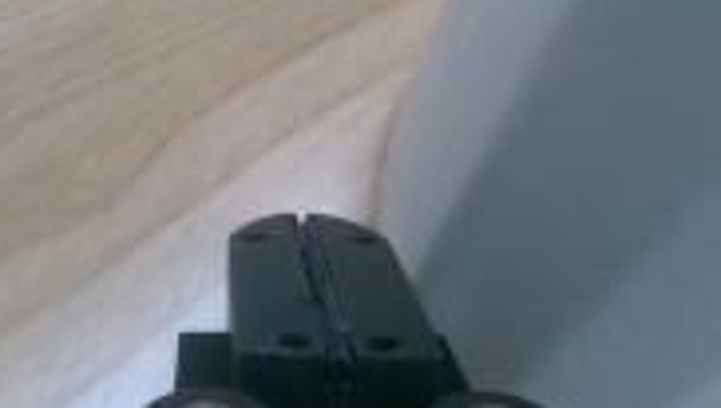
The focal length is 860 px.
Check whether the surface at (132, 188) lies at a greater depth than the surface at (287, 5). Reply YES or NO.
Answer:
NO
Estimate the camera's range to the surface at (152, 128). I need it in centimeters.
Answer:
about 12.4cm
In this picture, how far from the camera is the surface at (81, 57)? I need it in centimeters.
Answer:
about 12.9cm
